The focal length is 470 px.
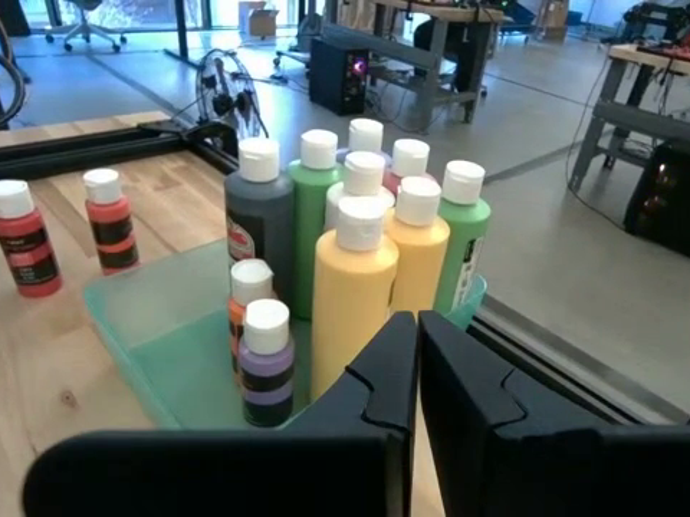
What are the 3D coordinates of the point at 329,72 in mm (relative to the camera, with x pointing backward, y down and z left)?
(-3392, -1356, 103)

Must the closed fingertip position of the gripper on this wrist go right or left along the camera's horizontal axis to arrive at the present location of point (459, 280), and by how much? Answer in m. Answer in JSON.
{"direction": "right", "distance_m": 0.065}

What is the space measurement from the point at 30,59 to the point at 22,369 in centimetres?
451.5

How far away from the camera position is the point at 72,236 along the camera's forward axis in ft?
1.655

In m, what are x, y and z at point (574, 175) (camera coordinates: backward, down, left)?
(-2.823, -0.522, -1.448)

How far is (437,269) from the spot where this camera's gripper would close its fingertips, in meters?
0.204

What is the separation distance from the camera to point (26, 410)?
331mm

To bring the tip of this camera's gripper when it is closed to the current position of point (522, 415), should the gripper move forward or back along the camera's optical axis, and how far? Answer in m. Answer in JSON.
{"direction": "back", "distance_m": 0.049}

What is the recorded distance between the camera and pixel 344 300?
0.273 meters

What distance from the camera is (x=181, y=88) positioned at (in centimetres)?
361.4

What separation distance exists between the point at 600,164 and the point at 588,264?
143.3 cm

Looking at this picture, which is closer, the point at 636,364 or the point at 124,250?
the point at 124,250

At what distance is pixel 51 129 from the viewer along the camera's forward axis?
72.0cm

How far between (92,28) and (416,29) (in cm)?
300.1

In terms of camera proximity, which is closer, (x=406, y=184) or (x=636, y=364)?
(x=406, y=184)

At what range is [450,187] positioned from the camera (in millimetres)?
316

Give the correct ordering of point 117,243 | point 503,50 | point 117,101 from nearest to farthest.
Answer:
point 117,243 → point 117,101 → point 503,50

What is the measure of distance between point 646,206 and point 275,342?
2636 millimetres

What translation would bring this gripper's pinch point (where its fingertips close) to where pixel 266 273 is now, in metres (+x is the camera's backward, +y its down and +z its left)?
(-0.202, -0.008, 0.070)

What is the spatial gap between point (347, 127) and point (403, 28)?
3.343 feet

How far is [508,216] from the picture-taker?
248.8 centimetres

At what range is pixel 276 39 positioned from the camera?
508.1cm

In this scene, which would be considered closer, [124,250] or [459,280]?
[459,280]

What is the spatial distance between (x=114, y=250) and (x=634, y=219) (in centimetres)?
264.6

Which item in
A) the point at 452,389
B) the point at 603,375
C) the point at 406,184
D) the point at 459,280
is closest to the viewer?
the point at 452,389

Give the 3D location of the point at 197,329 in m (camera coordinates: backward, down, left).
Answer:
(-0.404, 0.060, 0.123)

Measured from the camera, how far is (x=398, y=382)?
70mm
